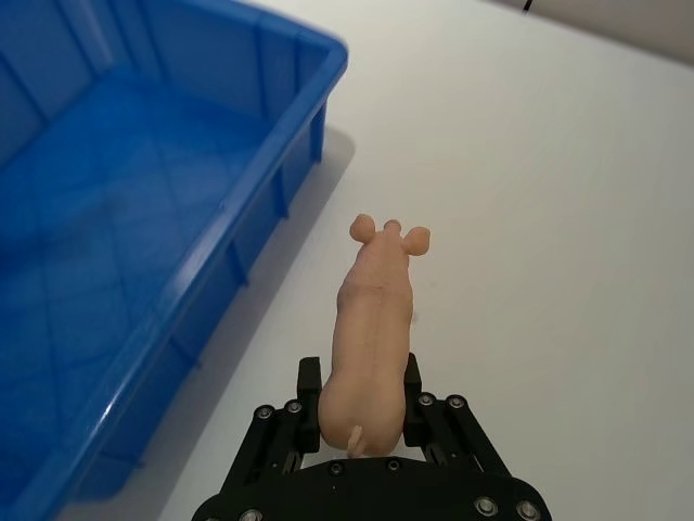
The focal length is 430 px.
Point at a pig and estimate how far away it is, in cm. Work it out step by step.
Location: (369, 315)
Edges: (334, 332), (409, 343)
Span in the image = sqrt((409 - 334)^2 + (343 - 332)^2) = 76 px
Actual span ≈ 2.7 cm
Depth = focal length * actual span / span in the image = 430 * 2.7 / 76 = 15.3 cm
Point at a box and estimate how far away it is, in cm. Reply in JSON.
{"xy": [326, 55], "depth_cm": 22.0}
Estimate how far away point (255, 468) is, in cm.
12.4
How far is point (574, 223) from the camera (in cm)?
27.0
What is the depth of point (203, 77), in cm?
26.8
